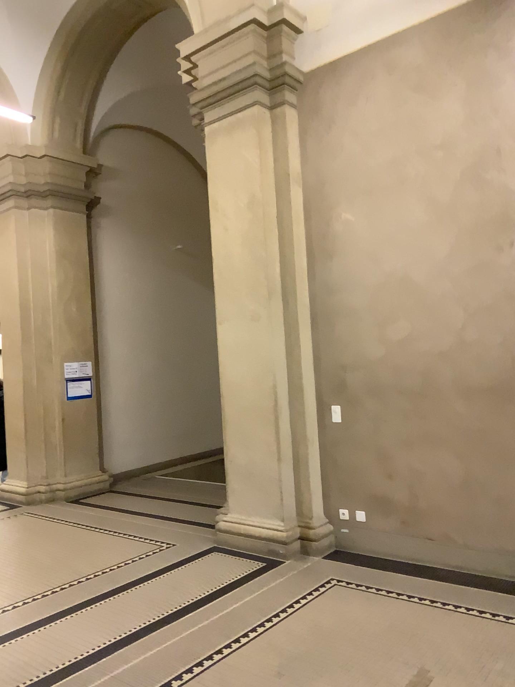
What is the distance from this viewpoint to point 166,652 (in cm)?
326

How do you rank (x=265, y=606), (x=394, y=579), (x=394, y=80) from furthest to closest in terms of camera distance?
(x=394, y=80) → (x=394, y=579) → (x=265, y=606)

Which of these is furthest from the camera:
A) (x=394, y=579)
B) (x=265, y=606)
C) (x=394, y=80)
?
(x=394, y=80)

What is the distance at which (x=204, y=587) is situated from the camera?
413 cm

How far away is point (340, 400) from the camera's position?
494cm

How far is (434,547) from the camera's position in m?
4.39

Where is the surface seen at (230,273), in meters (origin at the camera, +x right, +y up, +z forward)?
(-0.22, 0.54, 4.96)

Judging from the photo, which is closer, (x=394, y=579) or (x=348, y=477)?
(x=394, y=579)

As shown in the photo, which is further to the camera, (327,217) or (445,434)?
(327,217)

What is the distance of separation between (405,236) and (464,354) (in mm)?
1040

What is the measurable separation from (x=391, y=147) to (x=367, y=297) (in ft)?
4.01

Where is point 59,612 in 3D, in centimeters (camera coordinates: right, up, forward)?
(-134, -187, 387)

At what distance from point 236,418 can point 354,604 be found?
181 centimetres

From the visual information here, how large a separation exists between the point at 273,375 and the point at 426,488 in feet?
5.06

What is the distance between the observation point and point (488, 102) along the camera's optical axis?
13.5 ft

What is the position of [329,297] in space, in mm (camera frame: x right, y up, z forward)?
(642, 332, 4973)

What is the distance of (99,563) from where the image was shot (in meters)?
4.73

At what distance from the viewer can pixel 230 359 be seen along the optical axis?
4.92 meters

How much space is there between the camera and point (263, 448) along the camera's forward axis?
4.98 meters

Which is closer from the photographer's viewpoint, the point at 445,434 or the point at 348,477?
the point at 445,434

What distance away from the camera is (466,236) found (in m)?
4.23

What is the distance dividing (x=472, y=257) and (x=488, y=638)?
251 cm

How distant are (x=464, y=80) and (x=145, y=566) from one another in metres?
4.50
